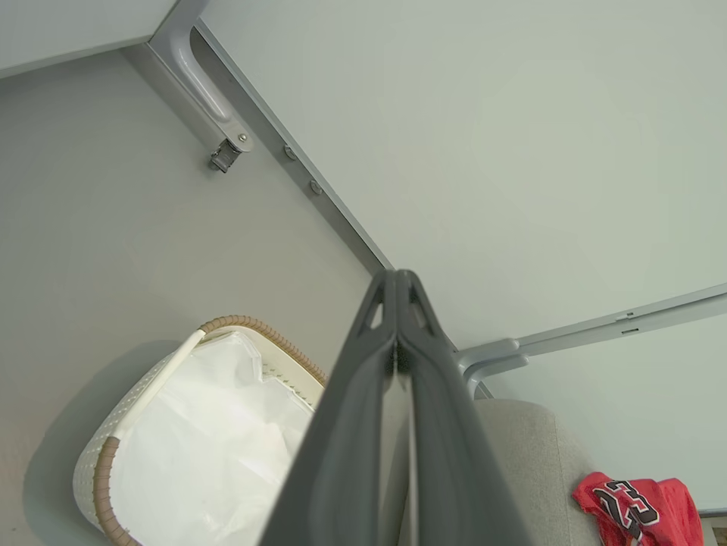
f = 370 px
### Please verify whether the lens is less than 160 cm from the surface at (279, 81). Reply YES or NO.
YES.

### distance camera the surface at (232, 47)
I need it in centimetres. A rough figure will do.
64

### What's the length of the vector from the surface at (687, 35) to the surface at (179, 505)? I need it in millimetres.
863

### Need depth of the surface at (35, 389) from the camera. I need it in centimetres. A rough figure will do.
39

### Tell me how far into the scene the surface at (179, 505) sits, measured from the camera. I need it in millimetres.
399

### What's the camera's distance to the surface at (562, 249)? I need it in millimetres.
715

